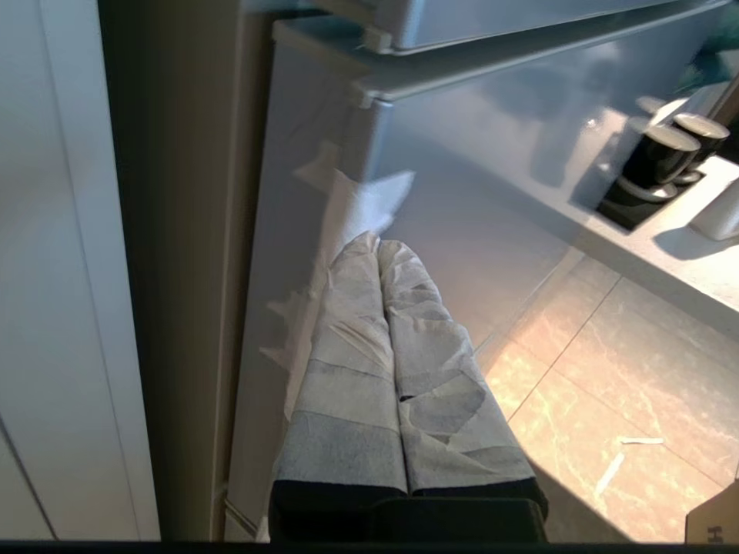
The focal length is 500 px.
From where the picture was taken, the spot at pixel (632, 395) is about six feet away.
Seen from the camera, the spot at pixel (661, 380) lies at a depth of six feet.
The spot at pixel (654, 312) sits six feet from the camera.
The camera sees the spot at pixel (563, 485) at a depth of five feet.
